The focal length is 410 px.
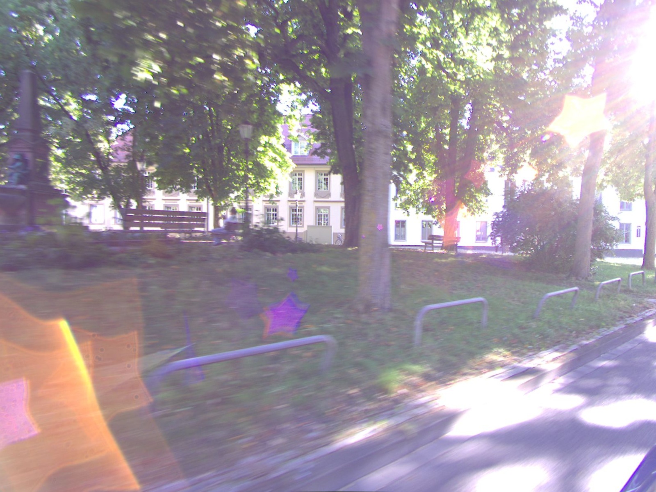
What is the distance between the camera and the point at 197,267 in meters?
6.99

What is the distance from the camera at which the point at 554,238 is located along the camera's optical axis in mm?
14087

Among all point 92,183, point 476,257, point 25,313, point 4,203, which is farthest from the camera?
point 92,183

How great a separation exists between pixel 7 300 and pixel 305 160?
35751mm

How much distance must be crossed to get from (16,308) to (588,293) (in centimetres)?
1030

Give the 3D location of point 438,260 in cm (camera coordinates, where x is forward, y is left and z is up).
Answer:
(1361, -372, -47)

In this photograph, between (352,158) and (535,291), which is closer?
(535,291)

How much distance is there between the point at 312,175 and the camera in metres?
39.5

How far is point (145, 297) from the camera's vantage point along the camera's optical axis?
5.30 metres

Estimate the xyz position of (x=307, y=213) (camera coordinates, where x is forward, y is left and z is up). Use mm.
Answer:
(39665, 1983, 3045)

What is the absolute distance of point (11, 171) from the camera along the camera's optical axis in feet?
41.6

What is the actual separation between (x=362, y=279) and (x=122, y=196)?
19.1 meters

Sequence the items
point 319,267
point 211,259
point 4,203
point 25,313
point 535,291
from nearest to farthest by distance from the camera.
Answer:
point 25,313 → point 211,259 → point 319,267 → point 535,291 → point 4,203

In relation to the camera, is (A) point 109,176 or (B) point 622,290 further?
(A) point 109,176

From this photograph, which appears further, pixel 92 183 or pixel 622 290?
pixel 92 183

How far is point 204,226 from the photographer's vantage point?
9603 millimetres

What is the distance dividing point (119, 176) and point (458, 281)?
61.9 feet

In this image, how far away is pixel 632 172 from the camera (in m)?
22.6

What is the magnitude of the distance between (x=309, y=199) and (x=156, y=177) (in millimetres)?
15624

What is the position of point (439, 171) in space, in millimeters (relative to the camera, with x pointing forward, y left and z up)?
(23954, -6660, 4237)

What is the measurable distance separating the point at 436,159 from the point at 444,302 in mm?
19462

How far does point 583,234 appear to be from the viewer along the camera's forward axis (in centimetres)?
1143

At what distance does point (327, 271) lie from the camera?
331 inches
